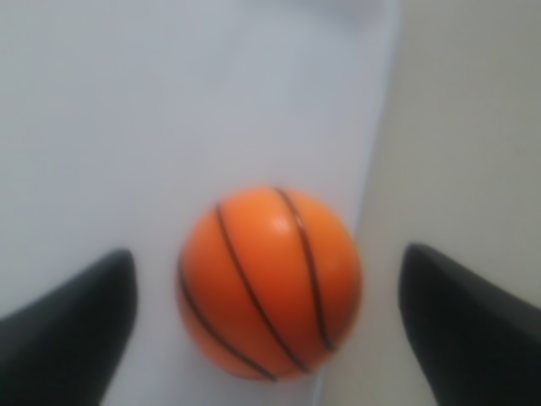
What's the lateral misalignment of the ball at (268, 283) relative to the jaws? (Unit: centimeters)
Left: 0.2 cm

